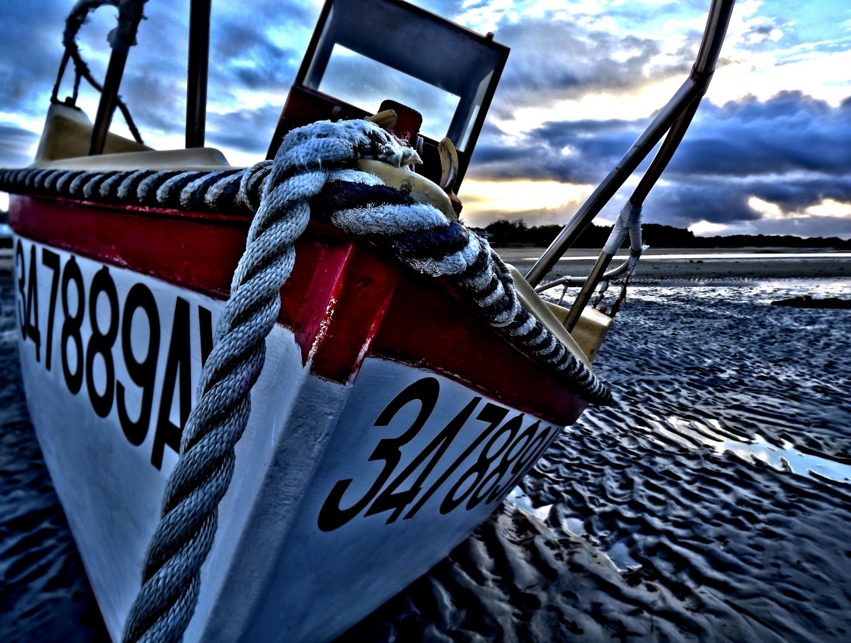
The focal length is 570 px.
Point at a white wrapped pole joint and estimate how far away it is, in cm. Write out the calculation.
Position in the image: (625, 227)
Edges: (611, 254), (638, 205)
Size in pixels = √((638 - 611)² + (254 - 205)²) = 56 px
Real size ≈ 17.7 cm
Distance = focal length · real size / size in pixels = 570 · 17.7 / 56 = 180.2 cm
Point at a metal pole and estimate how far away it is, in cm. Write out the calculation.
Position in the image: (634, 200)
Edges: (566, 328), (699, 96)
Size in pixels = √((699 - 566)² + (328 - 96)²) = 267 px
Real size ≈ 81.5 cm
Distance = focal length · real size / size in pixels = 570 · 81.5 / 267 = 174.0 cm
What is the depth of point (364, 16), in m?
2.140
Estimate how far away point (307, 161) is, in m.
0.681
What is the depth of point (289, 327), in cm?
78.0
